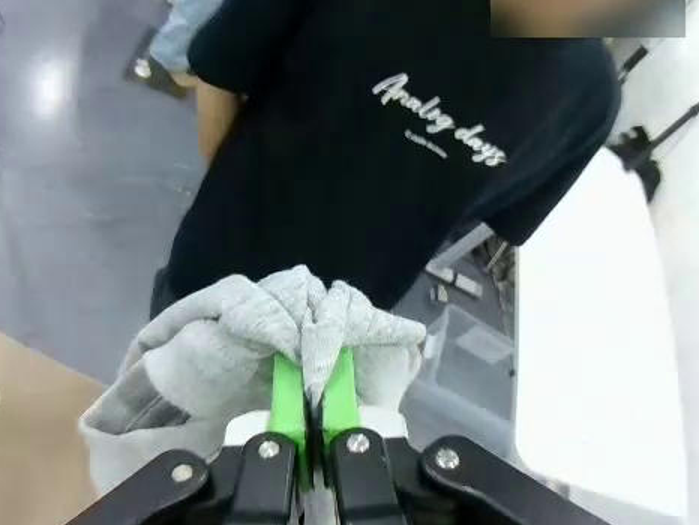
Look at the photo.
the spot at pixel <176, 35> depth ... 183.7 centimetres
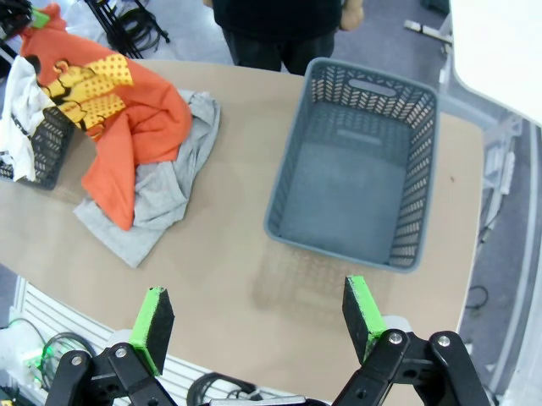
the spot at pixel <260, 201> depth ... 54.7 centimetres
